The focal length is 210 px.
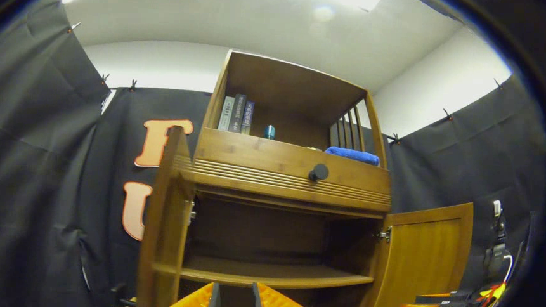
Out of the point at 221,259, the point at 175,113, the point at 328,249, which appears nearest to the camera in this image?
the point at 221,259

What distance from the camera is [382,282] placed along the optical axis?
393 millimetres

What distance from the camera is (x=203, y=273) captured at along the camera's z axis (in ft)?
1.163

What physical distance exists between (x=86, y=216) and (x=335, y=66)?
2.669 metres

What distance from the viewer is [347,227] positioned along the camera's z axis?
0.657 metres

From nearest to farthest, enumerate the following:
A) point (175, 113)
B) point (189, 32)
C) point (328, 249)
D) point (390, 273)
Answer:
point (390, 273), point (328, 249), point (175, 113), point (189, 32)

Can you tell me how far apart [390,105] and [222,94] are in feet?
6.046

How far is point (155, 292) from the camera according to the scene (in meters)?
0.105

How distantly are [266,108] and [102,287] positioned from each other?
139.0 cm

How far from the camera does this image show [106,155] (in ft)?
2.674

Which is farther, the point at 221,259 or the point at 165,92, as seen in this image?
the point at 165,92

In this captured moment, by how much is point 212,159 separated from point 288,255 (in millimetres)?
542

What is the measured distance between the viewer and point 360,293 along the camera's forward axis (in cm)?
44.3

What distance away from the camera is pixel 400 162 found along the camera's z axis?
3.928 feet

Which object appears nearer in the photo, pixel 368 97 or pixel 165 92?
pixel 368 97

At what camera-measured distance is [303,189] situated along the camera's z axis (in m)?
0.459

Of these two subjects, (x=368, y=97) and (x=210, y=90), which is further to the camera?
(x=210, y=90)

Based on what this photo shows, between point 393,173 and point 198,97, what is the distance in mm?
1361

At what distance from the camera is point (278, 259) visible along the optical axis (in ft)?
2.211

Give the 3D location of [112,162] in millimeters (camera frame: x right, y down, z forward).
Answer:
(-835, 17, 829)

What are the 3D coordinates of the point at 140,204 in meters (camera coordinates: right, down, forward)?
(-0.625, 0.260, 0.785)

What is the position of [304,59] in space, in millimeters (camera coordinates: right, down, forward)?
(397, -1231, 2099)

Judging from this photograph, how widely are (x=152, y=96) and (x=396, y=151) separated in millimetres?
1631
